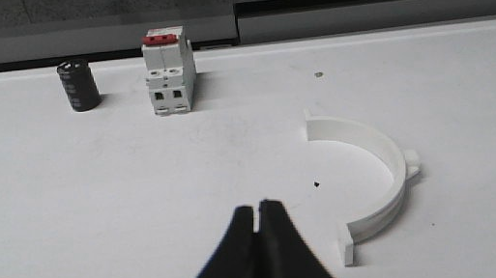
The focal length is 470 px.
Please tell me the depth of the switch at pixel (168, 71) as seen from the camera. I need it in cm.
~45 cm

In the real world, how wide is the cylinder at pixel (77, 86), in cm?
~3 cm

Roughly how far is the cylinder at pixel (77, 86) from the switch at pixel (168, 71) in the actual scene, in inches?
~4 in

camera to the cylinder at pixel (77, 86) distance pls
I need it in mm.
~471 mm

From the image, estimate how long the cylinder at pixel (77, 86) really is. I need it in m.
~0.05 m

